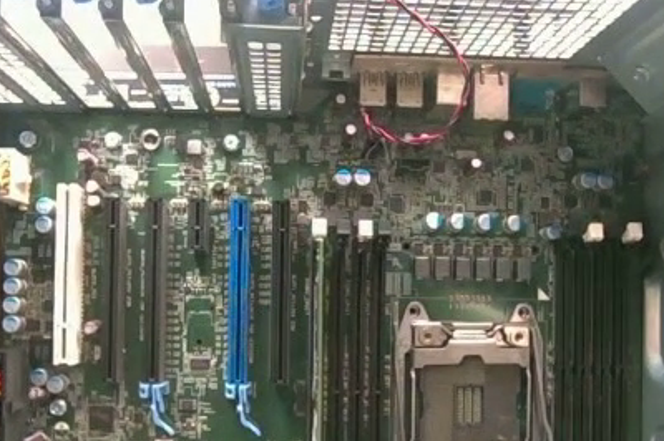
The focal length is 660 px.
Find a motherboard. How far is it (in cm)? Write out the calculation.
Position in the image: (281, 320)
Endpoints: (31, 381), (638, 353)
Apparent size = √((638 − 31)² + (381 − 353)²) = 608 px
Real size ≈ 30.6 cm
Distance = focal length × real size ÷ apparent size = 660 × 30.6 ÷ 608 = 33.2 cm
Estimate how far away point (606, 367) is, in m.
0.335
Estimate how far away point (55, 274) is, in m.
0.309
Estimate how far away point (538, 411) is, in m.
0.333
